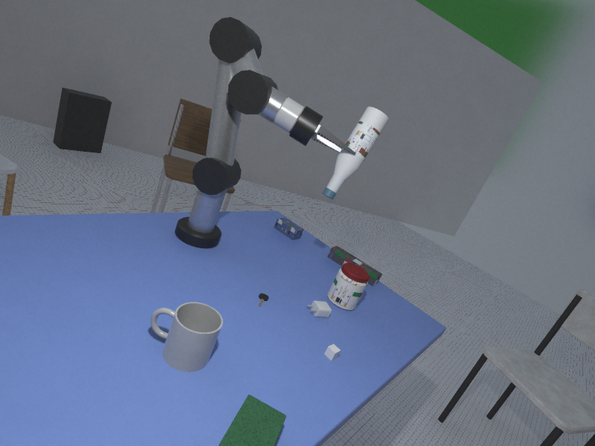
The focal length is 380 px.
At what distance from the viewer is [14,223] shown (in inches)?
31.37

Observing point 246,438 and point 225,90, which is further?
point 225,90

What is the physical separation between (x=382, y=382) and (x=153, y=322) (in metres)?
0.474

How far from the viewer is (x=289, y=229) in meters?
1.305

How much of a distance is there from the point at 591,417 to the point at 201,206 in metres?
1.770

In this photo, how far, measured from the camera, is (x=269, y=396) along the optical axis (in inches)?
24.96

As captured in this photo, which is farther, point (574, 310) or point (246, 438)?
point (574, 310)

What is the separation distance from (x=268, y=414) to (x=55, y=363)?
315 mm

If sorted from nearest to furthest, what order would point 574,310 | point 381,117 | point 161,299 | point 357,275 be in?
point 161,299 < point 381,117 < point 357,275 < point 574,310

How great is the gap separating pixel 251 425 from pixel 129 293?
0.365m

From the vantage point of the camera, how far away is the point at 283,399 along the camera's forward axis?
2.099ft

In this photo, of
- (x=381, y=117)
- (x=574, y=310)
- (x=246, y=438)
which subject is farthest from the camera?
(x=574, y=310)

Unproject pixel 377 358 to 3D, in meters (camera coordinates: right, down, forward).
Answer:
(0.181, 0.307, 0.854)

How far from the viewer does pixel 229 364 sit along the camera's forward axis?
2.182ft

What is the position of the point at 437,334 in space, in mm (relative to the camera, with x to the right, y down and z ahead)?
(399, 319, 1073)

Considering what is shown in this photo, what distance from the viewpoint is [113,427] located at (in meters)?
0.488

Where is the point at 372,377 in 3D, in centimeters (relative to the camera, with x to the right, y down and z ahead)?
(15.7, 32.3, 78.5)

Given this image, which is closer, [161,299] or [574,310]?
[161,299]

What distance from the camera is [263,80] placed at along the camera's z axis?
82.3cm

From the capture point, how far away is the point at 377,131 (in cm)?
88.3

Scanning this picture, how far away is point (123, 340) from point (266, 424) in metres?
0.275

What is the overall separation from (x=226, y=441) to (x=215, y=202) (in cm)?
60.9

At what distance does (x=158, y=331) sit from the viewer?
25.10 inches
